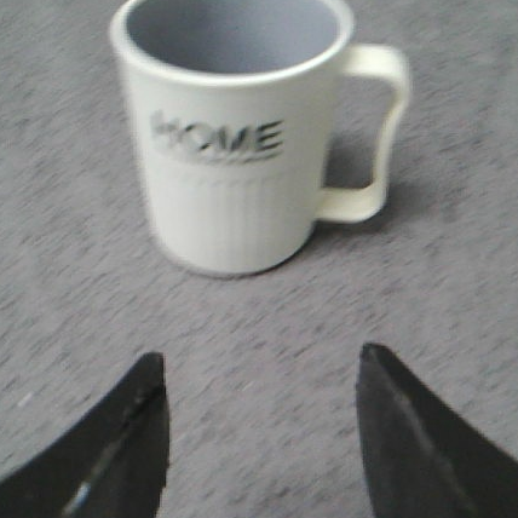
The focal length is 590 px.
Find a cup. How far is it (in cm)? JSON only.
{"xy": [234, 58], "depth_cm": 26.3}
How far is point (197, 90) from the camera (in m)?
0.189
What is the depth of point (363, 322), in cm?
24.2
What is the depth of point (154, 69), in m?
0.191
